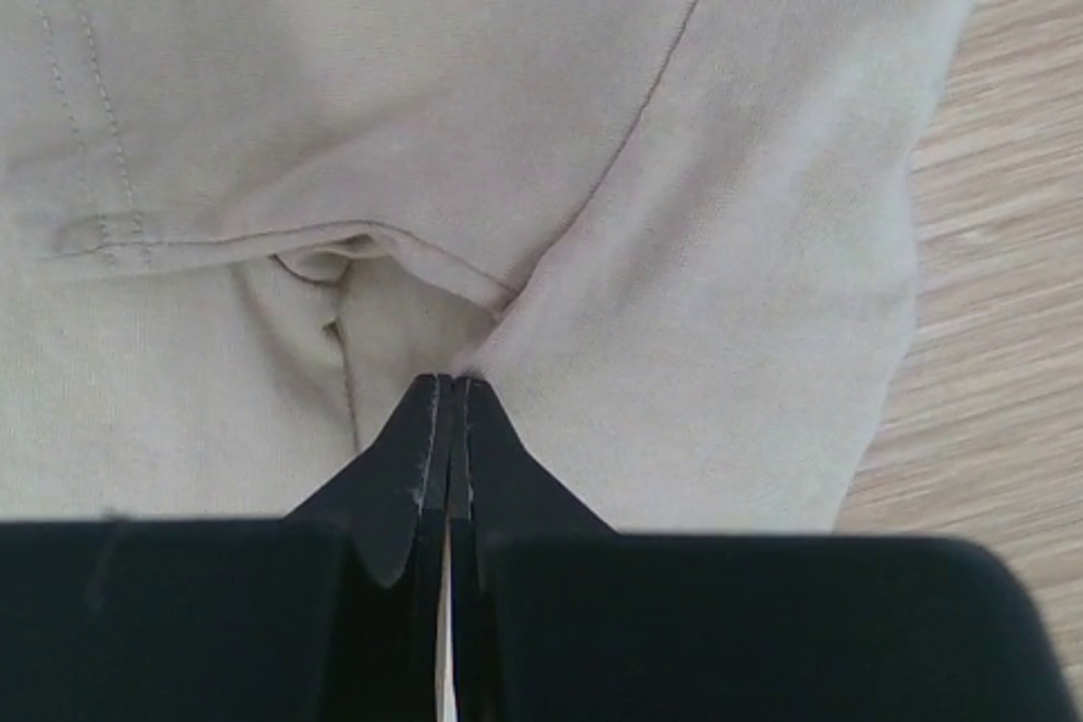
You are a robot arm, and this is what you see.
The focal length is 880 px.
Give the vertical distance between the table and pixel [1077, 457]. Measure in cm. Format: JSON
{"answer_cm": 0.0}
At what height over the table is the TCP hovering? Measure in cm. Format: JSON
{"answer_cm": 3.7}
